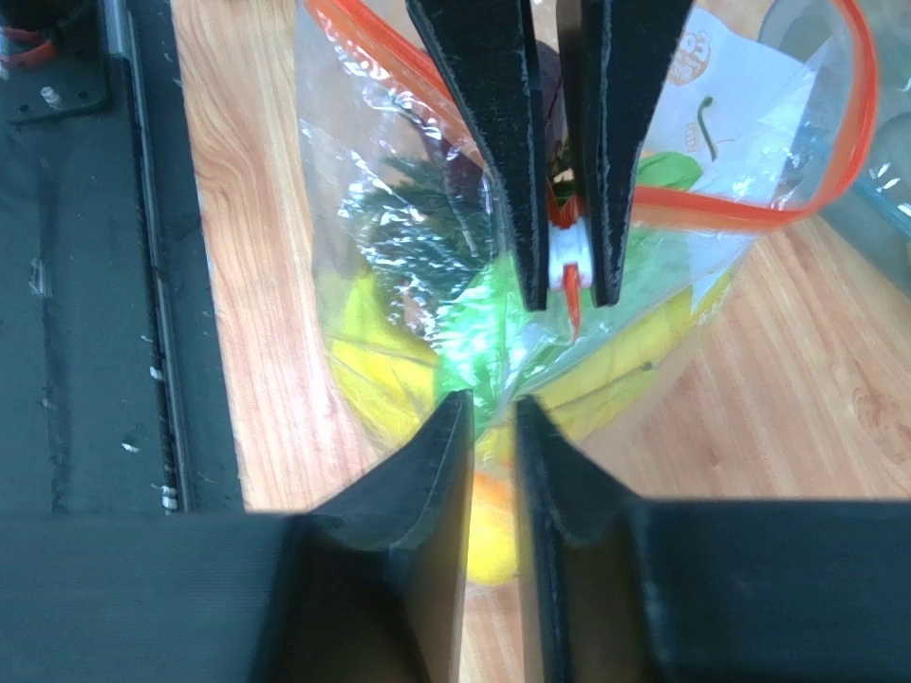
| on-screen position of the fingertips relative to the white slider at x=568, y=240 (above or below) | below |
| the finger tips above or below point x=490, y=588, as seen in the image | above |
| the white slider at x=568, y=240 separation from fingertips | 0.046 m |
